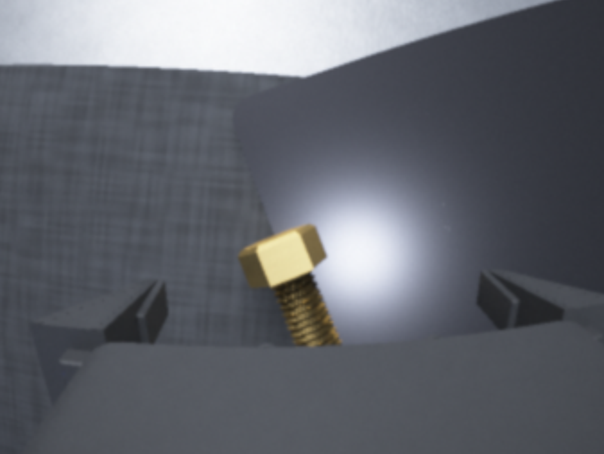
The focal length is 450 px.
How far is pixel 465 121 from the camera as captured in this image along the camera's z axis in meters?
0.217

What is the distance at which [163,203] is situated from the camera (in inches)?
8.11

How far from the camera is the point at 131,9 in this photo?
83.3 centimetres

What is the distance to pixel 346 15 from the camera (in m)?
0.879

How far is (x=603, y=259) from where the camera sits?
0.229 m

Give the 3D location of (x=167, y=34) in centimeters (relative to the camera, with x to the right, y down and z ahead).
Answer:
(-27.6, -39.0, 84.3)

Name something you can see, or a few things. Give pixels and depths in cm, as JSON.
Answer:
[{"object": "bolt", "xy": [296, 291], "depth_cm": 18.8}]

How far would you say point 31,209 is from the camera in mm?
199

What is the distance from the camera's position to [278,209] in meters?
0.209

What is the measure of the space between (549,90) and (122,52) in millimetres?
845

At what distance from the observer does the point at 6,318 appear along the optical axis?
19.9 centimetres

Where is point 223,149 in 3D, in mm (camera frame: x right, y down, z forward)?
(-37, -36, 208)
